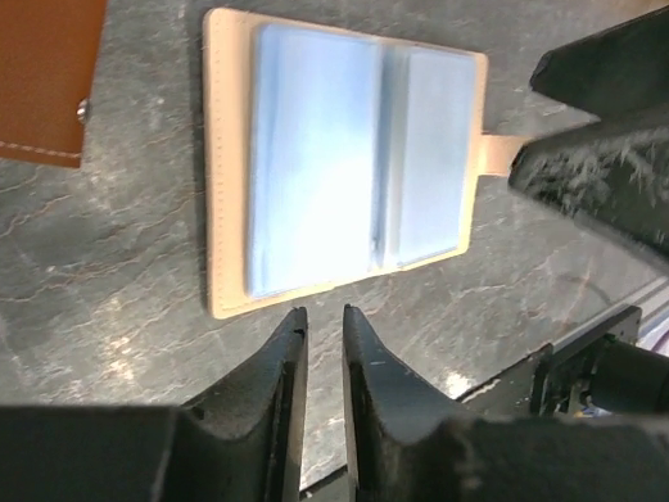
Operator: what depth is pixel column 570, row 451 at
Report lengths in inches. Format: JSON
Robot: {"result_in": 1.2}
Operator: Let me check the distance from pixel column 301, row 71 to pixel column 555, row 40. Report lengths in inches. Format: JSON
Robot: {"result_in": 7.9}
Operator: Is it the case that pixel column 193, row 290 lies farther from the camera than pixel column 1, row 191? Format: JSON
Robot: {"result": true}
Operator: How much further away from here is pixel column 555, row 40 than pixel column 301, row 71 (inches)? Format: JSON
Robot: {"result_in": 4.9}
